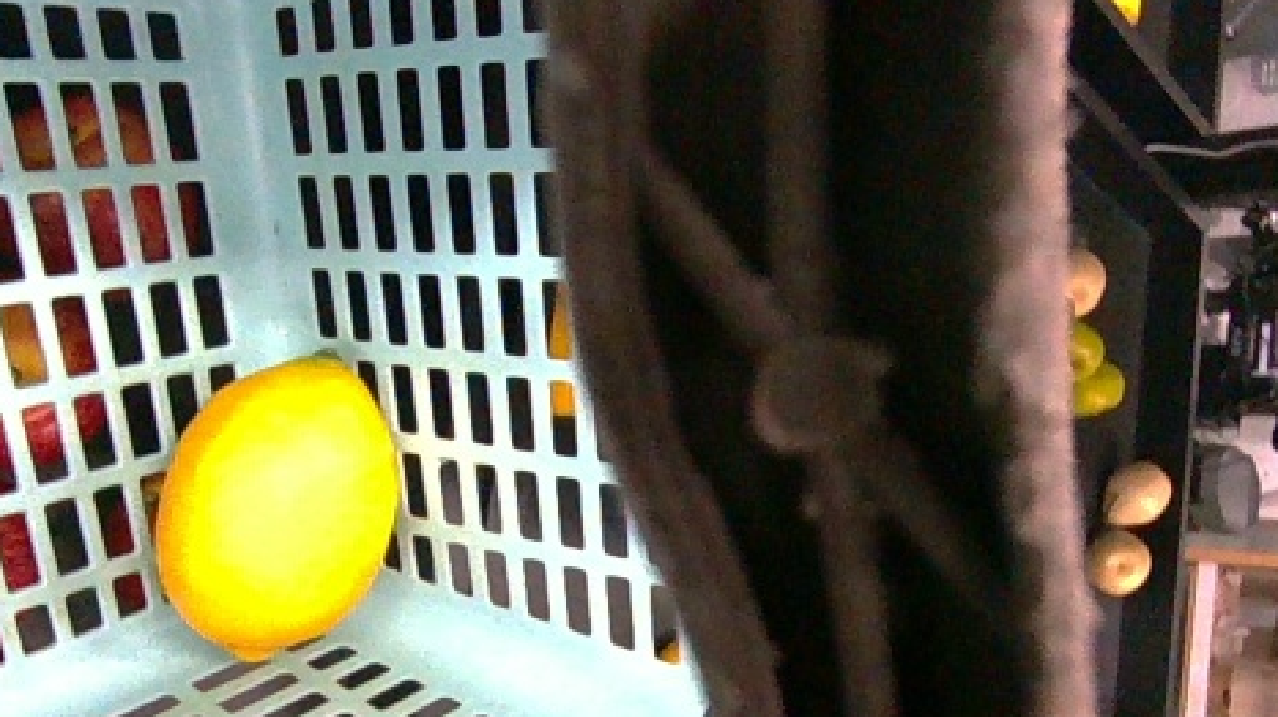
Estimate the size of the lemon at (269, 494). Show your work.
Physical size ≈ 7.8 cm
Edge pixels: (223, 388), (329, 632)
Size in pixels = √((329 - 223)² + (632 - 388)²) = 266 px
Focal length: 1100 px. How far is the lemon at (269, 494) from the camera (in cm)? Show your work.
Distance = focal length · physical size / size in pixels = 1100 · 7.8 / 266 = 32.3 cm
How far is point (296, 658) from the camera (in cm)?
32.9
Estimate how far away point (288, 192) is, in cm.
31.5
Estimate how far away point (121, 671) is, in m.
0.316
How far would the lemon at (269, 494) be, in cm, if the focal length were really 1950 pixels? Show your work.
Distance = focal length · physical size / size in pixels = 1950 · 7.8 / 266 = 57.2 cm
